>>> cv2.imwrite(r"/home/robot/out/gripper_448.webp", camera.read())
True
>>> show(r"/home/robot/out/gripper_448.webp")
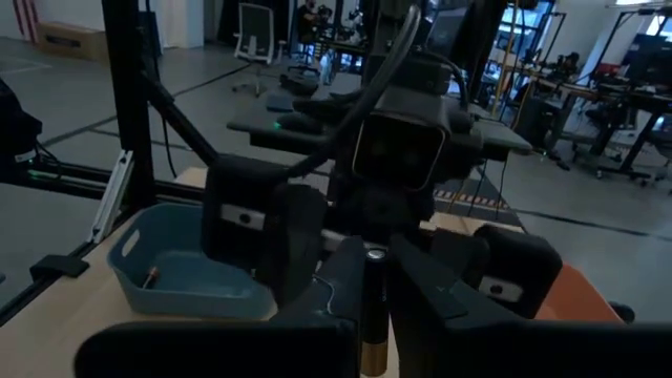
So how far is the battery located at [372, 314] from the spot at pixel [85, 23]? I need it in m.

6.21 m

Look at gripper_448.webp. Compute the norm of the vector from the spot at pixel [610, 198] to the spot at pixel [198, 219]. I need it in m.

3.91 m

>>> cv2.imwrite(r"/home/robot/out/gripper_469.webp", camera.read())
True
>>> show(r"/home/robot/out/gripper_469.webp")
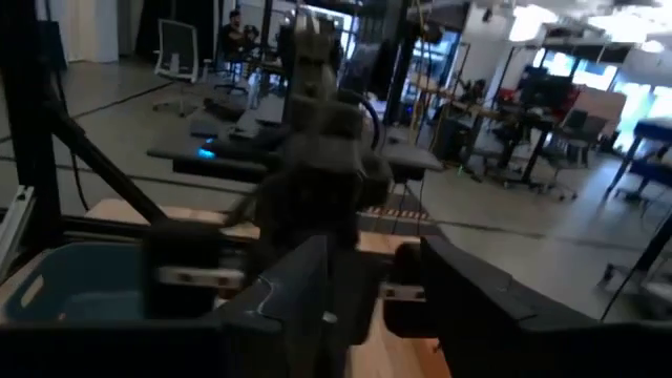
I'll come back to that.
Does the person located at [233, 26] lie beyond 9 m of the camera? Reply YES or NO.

NO

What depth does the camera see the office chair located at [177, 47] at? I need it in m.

3.71 m

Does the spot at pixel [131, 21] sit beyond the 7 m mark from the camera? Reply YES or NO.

NO

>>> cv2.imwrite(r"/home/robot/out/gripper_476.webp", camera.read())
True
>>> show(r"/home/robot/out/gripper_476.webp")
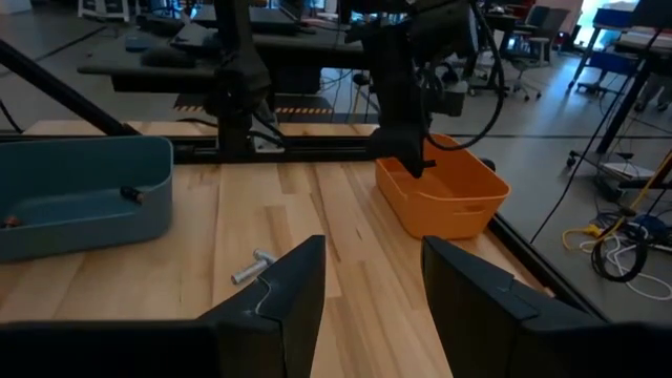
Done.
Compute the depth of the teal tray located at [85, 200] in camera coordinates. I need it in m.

0.45 m

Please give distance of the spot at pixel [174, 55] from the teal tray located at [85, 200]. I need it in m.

0.48 m

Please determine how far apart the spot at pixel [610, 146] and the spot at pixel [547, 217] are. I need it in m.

1.48 m

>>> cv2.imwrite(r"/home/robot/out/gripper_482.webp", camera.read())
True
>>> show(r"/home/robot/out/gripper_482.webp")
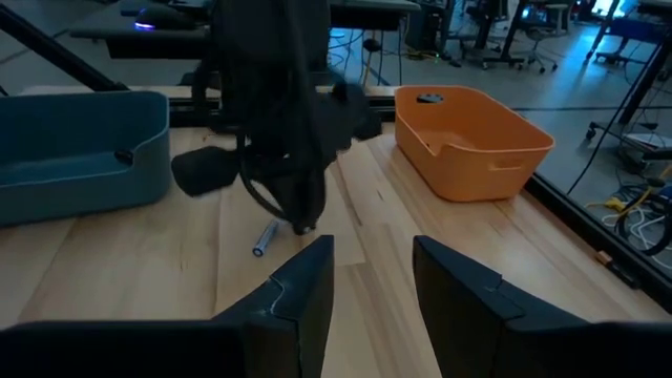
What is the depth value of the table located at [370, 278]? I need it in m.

0.31 m

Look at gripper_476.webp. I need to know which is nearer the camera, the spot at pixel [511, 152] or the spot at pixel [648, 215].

the spot at pixel [648, 215]

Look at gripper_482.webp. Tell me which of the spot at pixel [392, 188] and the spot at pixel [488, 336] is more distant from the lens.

the spot at pixel [392, 188]

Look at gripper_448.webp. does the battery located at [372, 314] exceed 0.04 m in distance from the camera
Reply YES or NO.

YES

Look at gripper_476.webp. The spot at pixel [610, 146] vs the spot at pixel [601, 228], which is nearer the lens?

the spot at pixel [601, 228]

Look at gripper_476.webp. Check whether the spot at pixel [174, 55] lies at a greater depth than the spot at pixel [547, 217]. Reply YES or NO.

NO

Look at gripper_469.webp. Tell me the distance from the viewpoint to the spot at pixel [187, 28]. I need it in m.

3.60 m

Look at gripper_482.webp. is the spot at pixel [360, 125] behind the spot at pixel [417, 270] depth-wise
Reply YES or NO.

YES

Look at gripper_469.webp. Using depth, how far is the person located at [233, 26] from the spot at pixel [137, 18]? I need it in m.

2.31 m

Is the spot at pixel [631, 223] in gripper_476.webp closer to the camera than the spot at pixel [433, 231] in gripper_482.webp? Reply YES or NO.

NO

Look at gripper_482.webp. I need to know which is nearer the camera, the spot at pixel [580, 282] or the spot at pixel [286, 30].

the spot at pixel [286, 30]

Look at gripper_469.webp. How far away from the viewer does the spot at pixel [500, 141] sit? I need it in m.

4.66 m

